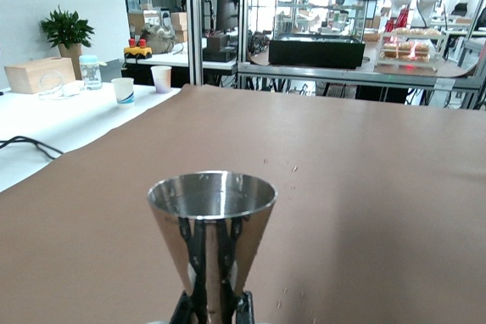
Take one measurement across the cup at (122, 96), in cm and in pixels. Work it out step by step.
True size ≈ 9.0 cm
Edges: (122, 78), (123, 108)
Apparent size = sqrt((123 - 122)^2 + (108 - 78)^2) = 30 px
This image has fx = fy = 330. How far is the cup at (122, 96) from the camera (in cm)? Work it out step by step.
Depth = focal length * true size / apparent size = 330 * 9.0 / 30 = 99.0 cm
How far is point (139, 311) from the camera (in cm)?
35.8
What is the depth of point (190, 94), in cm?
117.5
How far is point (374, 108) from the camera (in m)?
1.064
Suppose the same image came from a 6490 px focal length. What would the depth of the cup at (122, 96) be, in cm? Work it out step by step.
Depth = focal length * true size / apparent size = 6490 * 9.0 / 30 = 1947.0 cm
